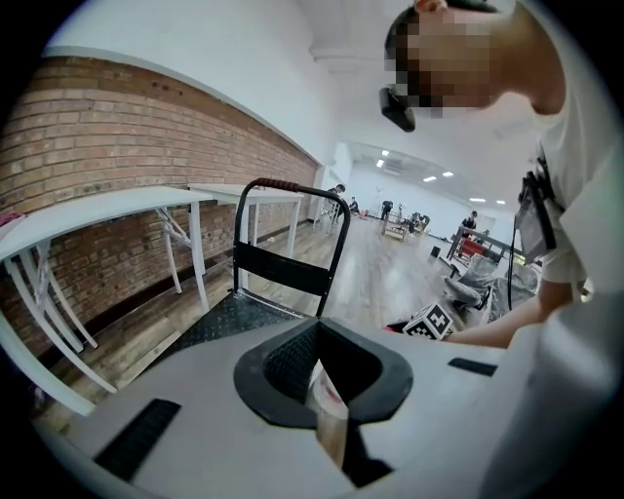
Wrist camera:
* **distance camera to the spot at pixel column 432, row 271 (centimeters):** 227.4
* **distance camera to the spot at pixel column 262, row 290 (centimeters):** 113.2
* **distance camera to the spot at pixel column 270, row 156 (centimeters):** 156.5
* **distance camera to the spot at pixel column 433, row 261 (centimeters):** 285.3
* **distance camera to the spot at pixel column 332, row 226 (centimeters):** 371.0
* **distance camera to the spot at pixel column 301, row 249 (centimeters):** 205.7
